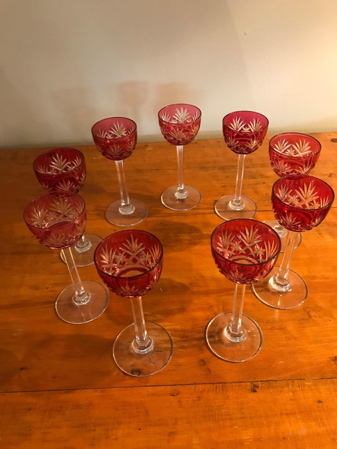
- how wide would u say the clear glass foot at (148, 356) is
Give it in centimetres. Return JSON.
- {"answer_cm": 5.4}
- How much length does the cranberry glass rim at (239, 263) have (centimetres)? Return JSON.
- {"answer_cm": 5.4}
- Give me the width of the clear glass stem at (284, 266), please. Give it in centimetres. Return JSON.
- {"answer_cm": 1.0}
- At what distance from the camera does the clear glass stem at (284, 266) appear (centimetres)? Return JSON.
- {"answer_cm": 53.3}
